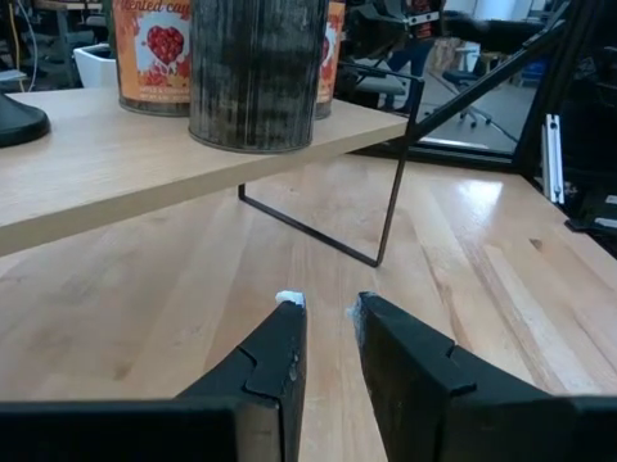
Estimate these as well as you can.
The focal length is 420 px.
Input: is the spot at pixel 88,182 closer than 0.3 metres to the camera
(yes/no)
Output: Yes.
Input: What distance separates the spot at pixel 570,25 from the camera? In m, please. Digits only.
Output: 0.627
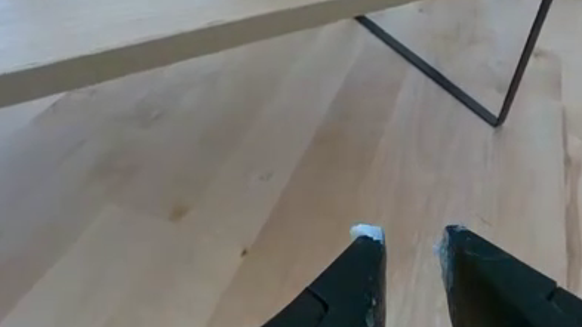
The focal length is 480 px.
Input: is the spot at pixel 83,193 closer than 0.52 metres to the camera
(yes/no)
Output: Yes.
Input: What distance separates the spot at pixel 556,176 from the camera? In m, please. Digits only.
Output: 0.329
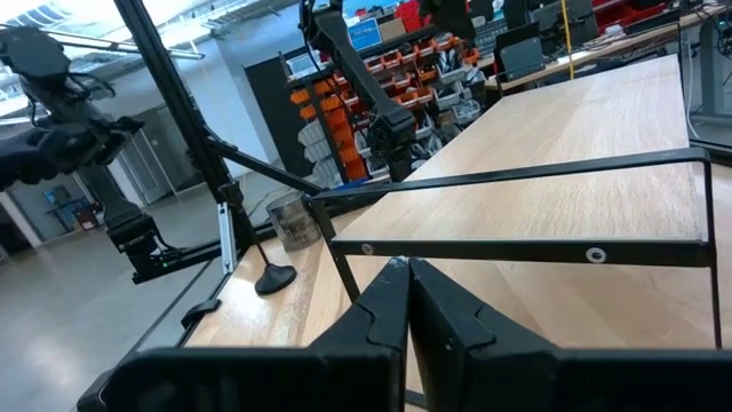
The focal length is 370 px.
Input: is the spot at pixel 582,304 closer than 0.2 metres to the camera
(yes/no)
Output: No.
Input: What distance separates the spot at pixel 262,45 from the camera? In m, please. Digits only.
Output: 4.608
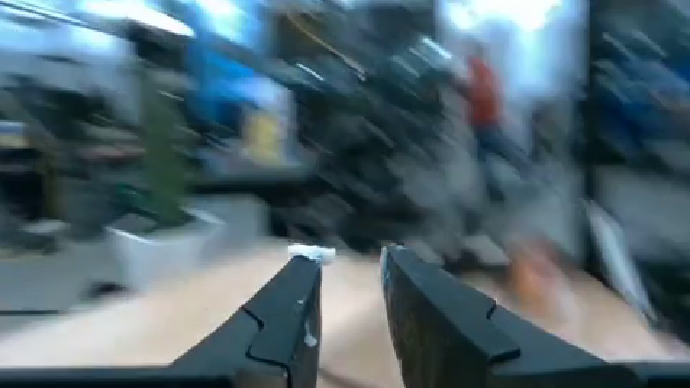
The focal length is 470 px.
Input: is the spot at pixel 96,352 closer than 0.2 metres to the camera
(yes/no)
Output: No.
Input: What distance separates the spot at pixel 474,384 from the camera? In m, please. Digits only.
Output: 0.063
